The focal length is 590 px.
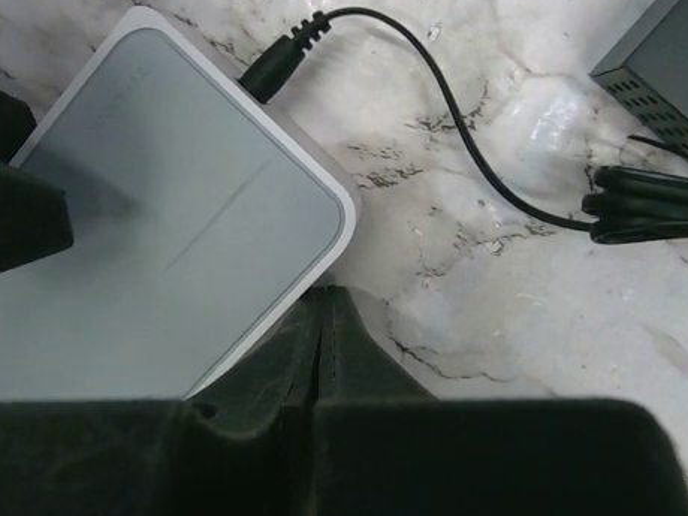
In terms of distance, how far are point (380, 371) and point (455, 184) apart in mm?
68

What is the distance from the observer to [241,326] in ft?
0.44

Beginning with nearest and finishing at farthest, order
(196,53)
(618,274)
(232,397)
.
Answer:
(232,397) < (196,53) < (618,274)

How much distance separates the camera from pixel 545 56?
136 millimetres

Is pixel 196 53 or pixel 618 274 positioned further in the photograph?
pixel 618 274

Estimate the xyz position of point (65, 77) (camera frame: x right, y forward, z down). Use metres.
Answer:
(-0.074, 0.152, -0.048)

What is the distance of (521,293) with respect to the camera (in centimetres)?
14.9

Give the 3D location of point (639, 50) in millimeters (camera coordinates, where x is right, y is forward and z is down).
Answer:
(58, 112, -41)

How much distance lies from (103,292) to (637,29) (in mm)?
135

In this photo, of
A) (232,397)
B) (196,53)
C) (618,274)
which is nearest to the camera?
(232,397)

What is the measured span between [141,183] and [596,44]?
11.0 centimetres

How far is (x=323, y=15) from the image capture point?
132 mm

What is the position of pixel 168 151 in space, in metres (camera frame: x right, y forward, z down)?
(-0.039, 0.129, -0.024)

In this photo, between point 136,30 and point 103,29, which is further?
point 103,29

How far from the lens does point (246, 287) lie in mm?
134

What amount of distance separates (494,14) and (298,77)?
0.05m

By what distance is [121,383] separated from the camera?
0.14 metres

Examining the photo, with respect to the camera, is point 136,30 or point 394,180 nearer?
point 136,30

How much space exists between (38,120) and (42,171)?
31mm

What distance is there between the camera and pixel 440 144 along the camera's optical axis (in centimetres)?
14.4

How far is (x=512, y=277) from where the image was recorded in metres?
0.15

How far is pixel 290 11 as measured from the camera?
142 millimetres

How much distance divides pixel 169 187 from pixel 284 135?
29mm
